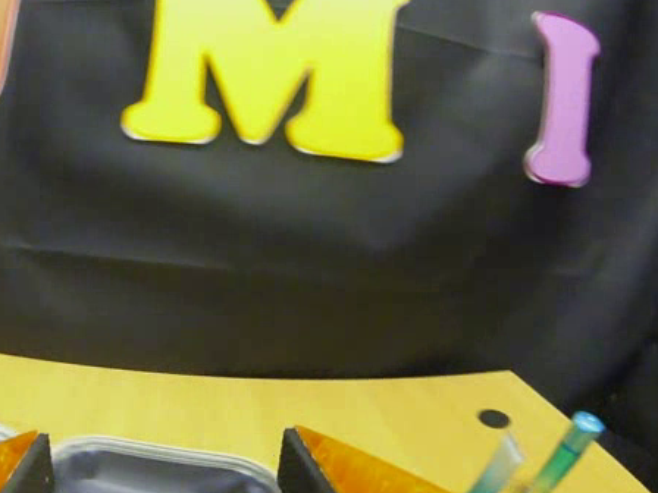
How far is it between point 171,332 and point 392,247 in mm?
313

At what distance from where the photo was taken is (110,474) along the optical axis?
0.32 meters

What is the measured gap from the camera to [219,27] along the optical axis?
48.8 centimetres

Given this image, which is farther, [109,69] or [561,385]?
[561,385]

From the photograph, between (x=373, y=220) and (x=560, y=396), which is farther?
(x=560, y=396)

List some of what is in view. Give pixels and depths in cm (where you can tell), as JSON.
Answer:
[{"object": "blue cap", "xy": [586, 424]}, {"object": "pale tube", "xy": [497, 468], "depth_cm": 40.3}, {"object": "wooden worktop", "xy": [181, 407], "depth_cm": 51.5}]

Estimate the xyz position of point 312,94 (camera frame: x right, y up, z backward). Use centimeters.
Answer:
(-1.2, 20.4, -53.8)

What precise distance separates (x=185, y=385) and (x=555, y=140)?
677 millimetres

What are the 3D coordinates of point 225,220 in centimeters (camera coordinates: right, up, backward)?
(-12.1, 3.4, -54.2)

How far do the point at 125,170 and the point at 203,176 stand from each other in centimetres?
9.2

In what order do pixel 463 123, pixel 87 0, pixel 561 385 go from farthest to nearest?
pixel 561 385, pixel 463 123, pixel 87 0

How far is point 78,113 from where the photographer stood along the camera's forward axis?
471mm

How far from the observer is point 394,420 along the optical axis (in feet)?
1.87

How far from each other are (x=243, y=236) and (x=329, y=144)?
164mm

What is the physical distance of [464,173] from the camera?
624 millimetres

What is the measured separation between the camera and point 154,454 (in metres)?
0.33

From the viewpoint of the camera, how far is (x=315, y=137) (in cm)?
54.9

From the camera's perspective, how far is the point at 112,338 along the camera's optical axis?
1.804 ft
